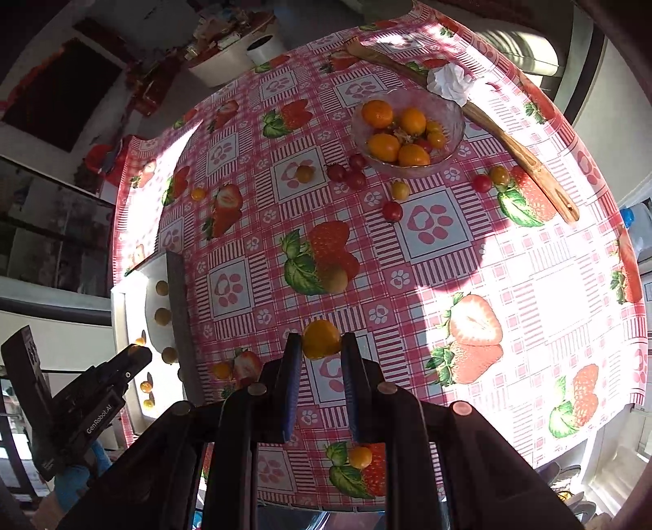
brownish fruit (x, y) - (334, 278)
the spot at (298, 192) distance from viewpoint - 0.29 metres
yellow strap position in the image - no yellow strap in this image
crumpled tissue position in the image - (448, 82)
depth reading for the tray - 0.38 metres
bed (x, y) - not in this picture
